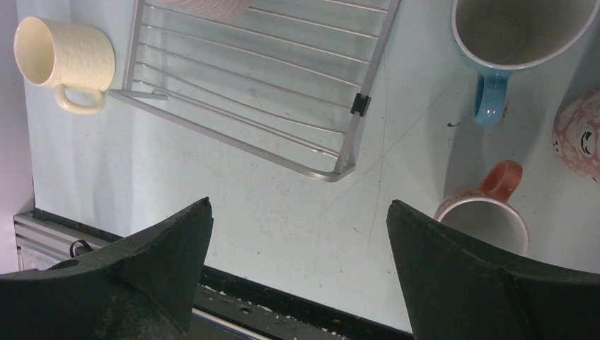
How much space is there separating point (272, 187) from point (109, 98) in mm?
321

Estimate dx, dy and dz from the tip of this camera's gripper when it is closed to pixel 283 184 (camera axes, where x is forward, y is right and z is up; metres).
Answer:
(0.251, -0.024, -0.002)

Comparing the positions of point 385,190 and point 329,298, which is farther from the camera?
point 329,298

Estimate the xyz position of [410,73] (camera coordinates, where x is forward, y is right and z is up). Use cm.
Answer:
(32.2, 11.4, 10.3)

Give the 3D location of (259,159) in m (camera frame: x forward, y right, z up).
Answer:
(0.407, -0.058, 0.014)

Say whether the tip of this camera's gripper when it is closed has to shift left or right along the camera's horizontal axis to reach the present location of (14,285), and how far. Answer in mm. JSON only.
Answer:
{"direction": "left", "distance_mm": 43}

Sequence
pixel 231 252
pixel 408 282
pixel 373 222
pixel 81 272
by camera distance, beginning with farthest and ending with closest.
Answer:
1. pixel 231 252
2. pixel 373 222
3. pixel 408 282
4. pixel 81 272

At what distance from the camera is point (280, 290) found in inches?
17.12

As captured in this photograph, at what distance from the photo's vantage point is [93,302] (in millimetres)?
64

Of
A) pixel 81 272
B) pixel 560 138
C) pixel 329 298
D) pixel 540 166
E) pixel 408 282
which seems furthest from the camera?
pixel 329 298

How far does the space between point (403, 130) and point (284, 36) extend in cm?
18.0

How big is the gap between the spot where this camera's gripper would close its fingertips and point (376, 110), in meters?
0.226

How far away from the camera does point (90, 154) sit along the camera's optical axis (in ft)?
1.752

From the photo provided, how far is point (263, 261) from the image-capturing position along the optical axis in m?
0.432

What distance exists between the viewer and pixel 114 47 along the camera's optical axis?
471 millimetres

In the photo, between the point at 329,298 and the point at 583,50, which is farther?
the point at 329,298

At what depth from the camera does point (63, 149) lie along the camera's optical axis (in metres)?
0.560

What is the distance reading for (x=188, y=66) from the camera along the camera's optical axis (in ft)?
1.398

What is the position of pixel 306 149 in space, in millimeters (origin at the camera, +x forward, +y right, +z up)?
(379, 5, 26)

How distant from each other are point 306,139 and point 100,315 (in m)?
0.323

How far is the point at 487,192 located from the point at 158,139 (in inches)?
17.34

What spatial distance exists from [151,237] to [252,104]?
322 millimetres

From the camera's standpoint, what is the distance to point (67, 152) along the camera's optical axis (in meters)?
0.557

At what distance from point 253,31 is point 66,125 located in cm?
41.1

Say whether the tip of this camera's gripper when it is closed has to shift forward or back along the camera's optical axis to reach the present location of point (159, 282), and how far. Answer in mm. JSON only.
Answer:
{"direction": "back", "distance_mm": 57}

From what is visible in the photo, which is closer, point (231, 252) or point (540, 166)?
point (540, 166)

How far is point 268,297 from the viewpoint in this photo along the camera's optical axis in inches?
17.49
